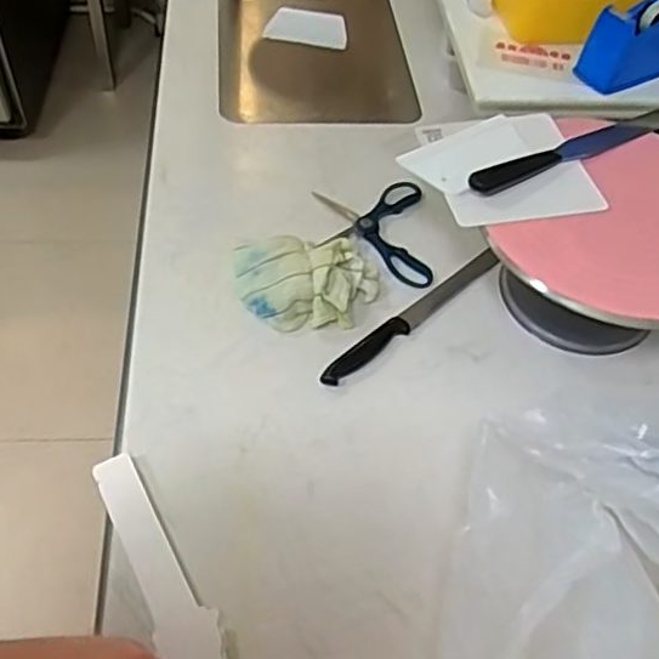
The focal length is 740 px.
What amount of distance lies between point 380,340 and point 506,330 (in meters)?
0.15

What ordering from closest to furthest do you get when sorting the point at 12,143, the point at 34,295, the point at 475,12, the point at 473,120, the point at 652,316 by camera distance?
the point at 652,316, the point at 473,120, the point at 475,12, the point at 34,295, the point at 12,143

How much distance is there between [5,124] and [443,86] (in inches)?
63.03

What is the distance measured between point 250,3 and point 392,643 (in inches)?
42.52

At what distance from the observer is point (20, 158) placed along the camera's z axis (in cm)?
228.4

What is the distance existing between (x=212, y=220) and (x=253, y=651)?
0.52m

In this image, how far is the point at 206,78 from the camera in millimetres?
1055

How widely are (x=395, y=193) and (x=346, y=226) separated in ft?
0.29

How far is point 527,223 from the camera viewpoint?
2.435 ft

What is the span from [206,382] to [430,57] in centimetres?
67.0

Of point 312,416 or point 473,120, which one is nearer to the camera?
point 312,416

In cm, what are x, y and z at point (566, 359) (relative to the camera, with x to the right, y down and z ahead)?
(26.0, 3.3, 82.0)

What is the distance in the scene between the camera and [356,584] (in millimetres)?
652

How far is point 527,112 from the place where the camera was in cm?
85.6

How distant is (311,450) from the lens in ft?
2.40

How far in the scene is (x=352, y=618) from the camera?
63.2 centimetres

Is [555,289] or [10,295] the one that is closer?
[555,289]

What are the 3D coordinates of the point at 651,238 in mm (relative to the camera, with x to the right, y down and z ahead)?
(322, -92, 747)

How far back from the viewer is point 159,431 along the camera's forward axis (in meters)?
0.72

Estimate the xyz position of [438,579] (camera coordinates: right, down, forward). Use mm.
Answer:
(94, 215, 645)

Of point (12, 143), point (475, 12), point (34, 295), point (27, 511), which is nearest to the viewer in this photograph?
point (475, 12)

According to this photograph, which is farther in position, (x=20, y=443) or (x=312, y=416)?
(x=20, y=443)

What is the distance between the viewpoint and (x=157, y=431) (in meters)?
0.72
